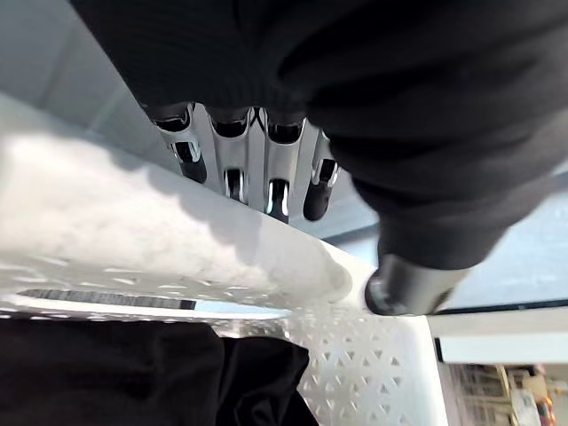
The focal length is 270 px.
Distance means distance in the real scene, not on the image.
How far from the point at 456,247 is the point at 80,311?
14.8 centimetres

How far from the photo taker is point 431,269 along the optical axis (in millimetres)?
75

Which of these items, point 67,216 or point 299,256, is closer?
point 67,216

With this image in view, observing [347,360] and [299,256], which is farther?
[347,360]

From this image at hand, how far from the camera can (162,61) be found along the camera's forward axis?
61mm

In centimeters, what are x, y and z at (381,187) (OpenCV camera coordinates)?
(2.0, -0.7, 5.9)

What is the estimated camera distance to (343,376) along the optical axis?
19.0 cm

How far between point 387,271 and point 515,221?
3.4 centimetres

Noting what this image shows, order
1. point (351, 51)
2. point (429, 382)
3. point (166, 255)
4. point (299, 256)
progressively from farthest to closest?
point (429, 382) → point (299, 256) → point (166, 255) → point (351, 51)

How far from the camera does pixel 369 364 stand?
0.601ft

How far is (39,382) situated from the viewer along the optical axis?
11.9 centimetres

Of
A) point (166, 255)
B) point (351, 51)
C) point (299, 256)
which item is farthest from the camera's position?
point (299, 256)

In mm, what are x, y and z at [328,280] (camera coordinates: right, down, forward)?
(18, 27, 123)

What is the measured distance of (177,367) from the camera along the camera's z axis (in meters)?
0.157

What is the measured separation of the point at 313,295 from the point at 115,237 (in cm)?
8.8

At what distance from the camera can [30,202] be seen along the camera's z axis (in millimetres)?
51

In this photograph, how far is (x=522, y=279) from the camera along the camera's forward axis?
0.254 m

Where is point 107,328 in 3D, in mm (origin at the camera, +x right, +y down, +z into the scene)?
(-99, 58, 146)

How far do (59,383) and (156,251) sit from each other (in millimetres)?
113

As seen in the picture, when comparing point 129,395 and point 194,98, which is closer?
point 194,98

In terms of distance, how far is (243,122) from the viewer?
12.5 cm

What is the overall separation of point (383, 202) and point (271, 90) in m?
0.038
